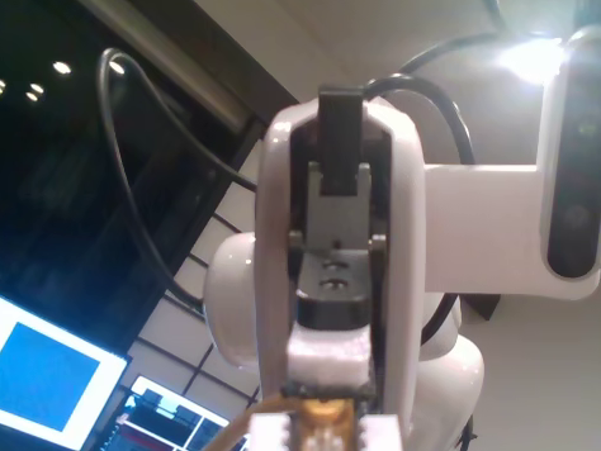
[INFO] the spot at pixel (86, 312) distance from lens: 3.2 meters
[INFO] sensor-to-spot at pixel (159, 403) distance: 2.8 meters
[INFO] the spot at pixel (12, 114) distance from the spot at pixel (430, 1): 1.6 meters
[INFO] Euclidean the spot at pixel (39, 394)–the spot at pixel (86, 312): 0.9 meters
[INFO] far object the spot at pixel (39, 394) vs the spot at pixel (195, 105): the spot at pixel (195, 105)
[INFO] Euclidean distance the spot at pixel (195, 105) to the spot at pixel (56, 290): 0.9 meters
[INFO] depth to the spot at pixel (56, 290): 3.1 meters
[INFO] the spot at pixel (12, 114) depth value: 3.0 meters
